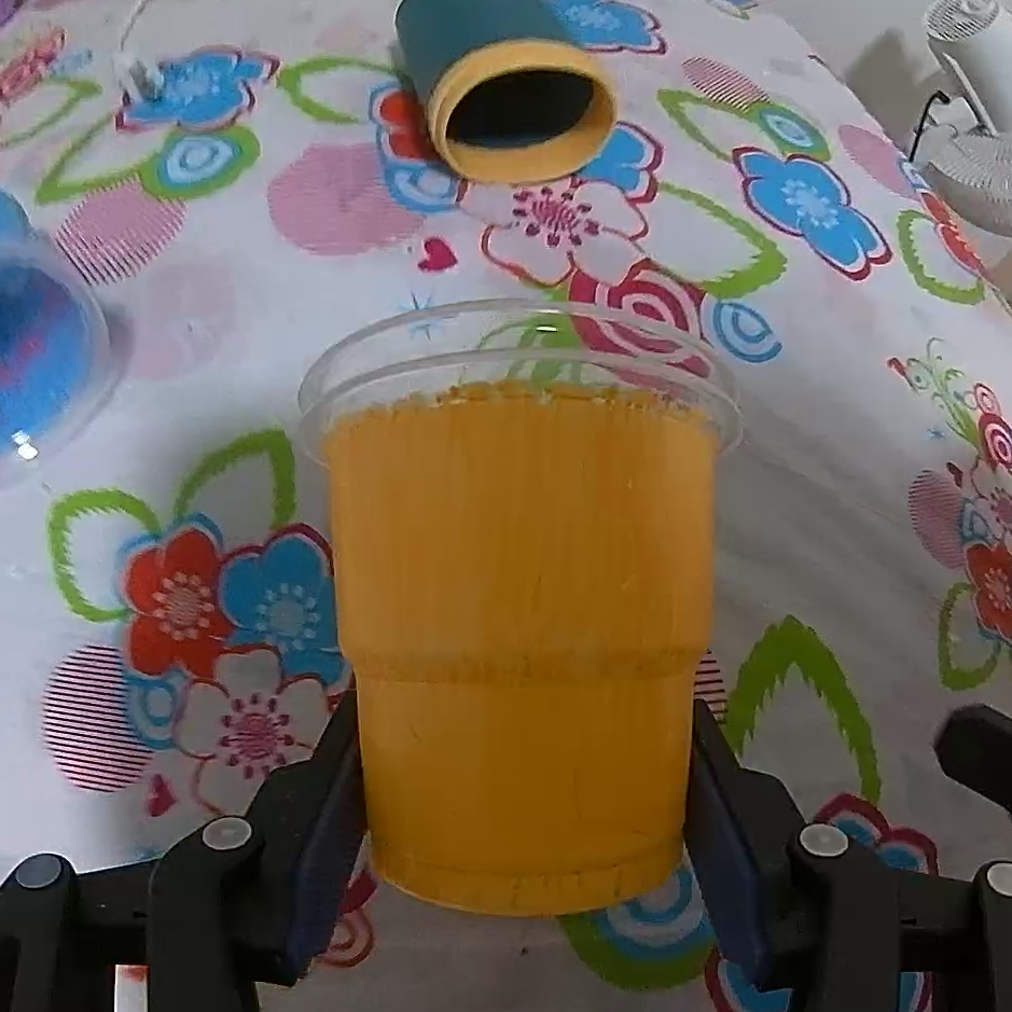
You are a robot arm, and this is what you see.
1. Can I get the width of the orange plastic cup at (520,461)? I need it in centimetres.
Approximately 5.5 centimetres.
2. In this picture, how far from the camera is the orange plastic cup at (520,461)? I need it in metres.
Approximately 0.080 metres.
